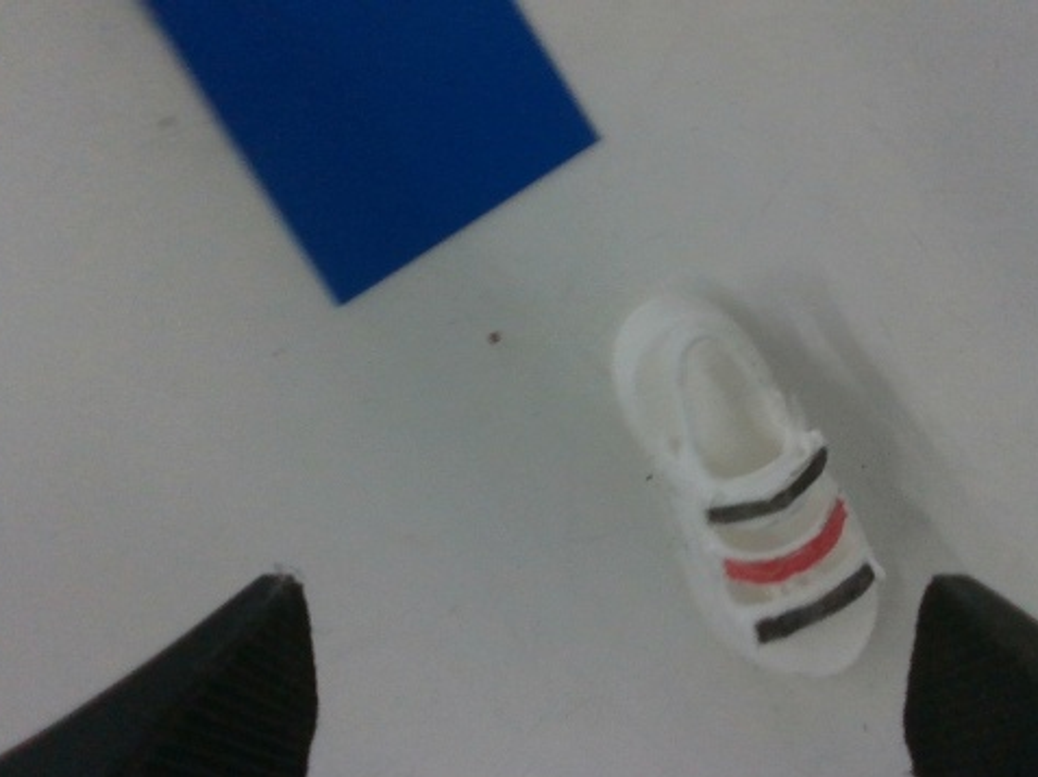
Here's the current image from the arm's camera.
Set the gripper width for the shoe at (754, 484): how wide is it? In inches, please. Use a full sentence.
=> The span of the shoe at (754, 484) from edge to edge is 2.1 inches.
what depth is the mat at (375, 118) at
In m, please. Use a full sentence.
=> Looking through the camera, the mat at (375, 118) is about 0.320 meters away.
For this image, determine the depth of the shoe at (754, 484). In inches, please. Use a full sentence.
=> Along the camera's viewing axis, the shoe at (754, 484) is 11.1 inches out.
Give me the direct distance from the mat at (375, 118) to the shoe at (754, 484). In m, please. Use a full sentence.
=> The Euclidean distance from the mat at (375, 118) to the shoe at (754, 484) measures 0.168 meters.
